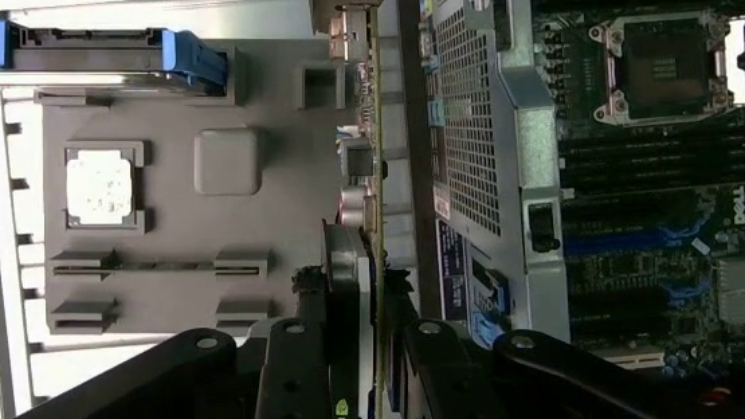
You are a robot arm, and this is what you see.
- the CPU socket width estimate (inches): 3.2
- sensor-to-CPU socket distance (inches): 14.1
